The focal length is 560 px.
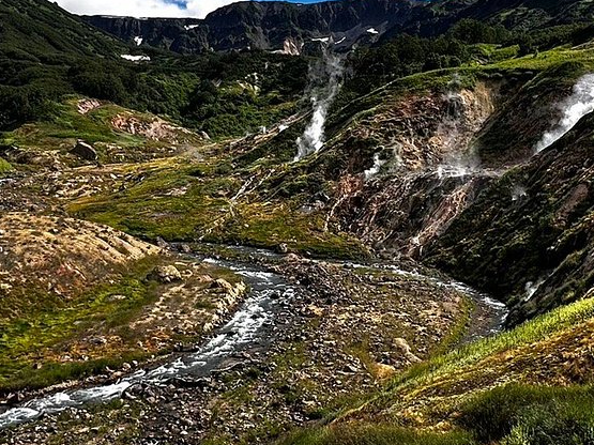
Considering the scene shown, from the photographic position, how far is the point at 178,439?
3068 centimetres

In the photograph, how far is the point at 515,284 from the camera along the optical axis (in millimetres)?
54199

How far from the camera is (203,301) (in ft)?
171

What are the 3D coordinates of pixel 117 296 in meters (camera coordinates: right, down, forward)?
(-16.35, 6.89, 52.88)

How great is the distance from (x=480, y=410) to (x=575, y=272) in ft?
90.6

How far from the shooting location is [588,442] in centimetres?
1582

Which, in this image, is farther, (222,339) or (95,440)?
(222,339)

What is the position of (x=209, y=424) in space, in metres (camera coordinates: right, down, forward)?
(-4.82, 11.42, 32.15)

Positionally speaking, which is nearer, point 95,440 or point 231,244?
point 95,440

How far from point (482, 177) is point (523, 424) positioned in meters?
61.5

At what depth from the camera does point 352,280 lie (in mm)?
60022

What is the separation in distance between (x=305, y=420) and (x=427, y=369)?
304 inches

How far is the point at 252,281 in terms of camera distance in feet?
199

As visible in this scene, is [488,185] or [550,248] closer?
[550,248]

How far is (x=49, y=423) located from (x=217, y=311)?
19245 millimetres

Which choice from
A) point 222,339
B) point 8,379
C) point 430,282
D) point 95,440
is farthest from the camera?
point 430,282

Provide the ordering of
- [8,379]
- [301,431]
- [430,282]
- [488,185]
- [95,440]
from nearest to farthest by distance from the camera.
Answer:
[301,431] → [95,440] → [8,379] → [430,282] → [488,185]

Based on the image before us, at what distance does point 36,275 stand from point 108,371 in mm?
17456

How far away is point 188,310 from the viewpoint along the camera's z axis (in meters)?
50.0

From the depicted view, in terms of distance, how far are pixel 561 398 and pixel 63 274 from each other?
46.4m

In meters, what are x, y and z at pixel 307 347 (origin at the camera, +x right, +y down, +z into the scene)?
(0.99, 9.48, 42.66)

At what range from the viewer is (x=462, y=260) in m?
63.6

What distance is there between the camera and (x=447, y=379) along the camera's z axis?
25197mm
